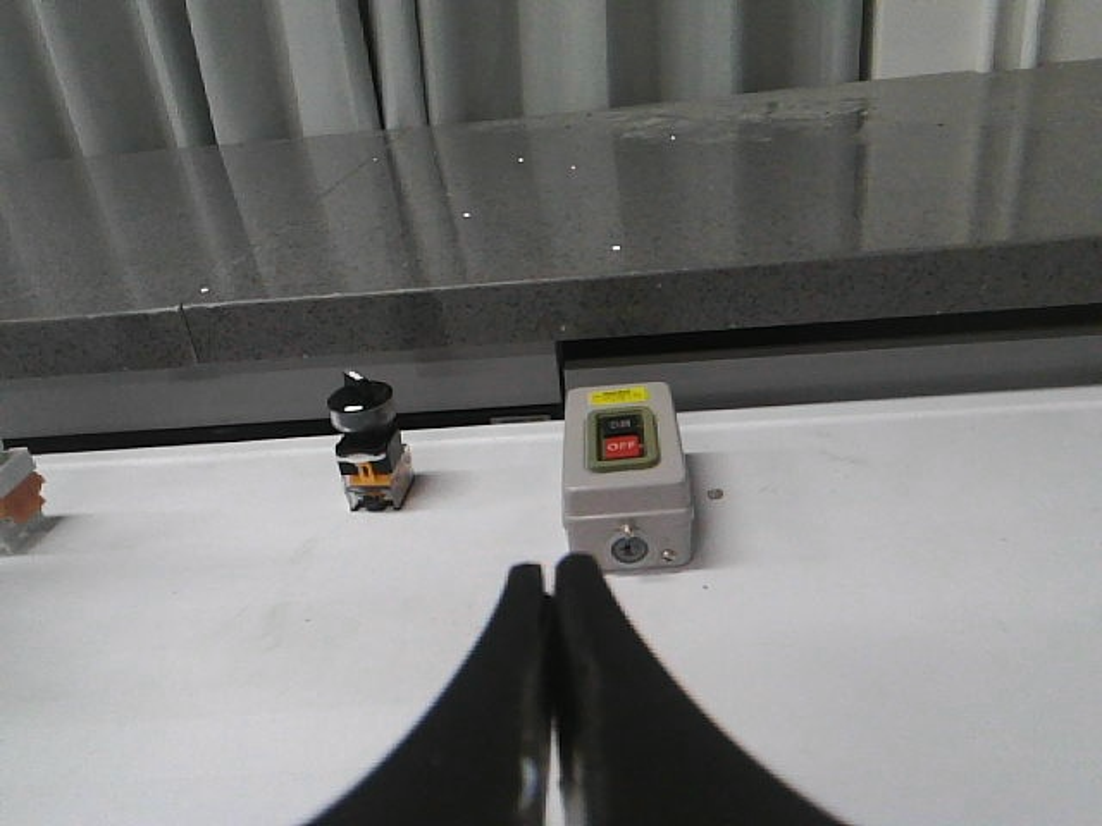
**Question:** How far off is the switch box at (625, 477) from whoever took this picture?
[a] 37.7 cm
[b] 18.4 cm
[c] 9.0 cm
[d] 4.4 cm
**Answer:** a

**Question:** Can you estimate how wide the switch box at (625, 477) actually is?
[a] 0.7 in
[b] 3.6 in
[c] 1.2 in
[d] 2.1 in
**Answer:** d

